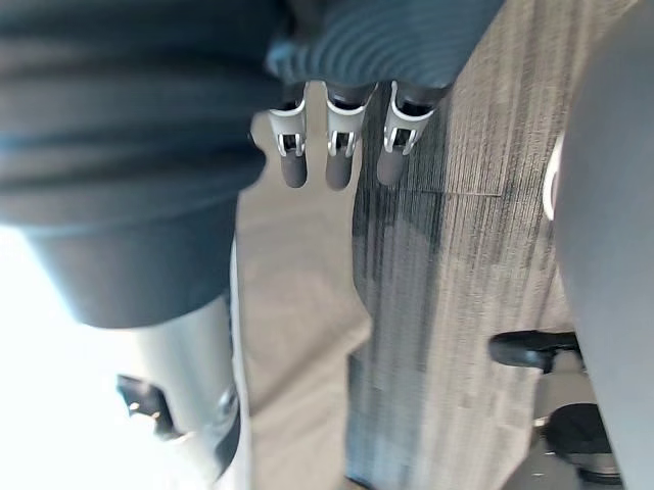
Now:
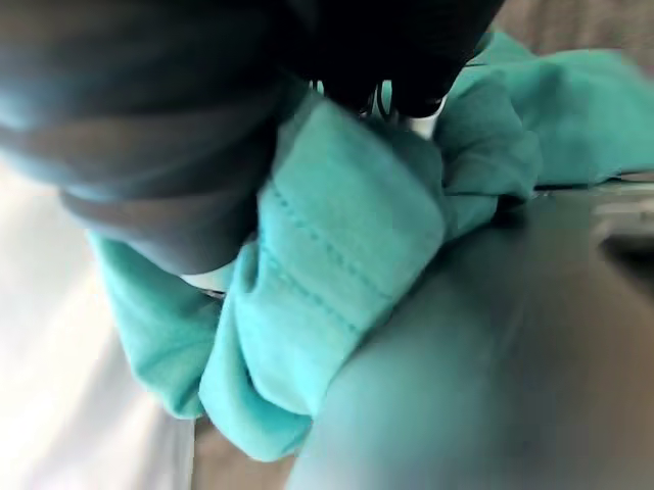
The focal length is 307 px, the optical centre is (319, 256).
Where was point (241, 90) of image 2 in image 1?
on the gripper
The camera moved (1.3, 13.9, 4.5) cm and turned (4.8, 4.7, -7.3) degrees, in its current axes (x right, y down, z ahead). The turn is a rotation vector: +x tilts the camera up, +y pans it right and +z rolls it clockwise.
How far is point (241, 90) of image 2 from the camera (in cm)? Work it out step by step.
Same point in image 1: it moves with the camera, so can't triangulate
Depth ~ 4.7 cm
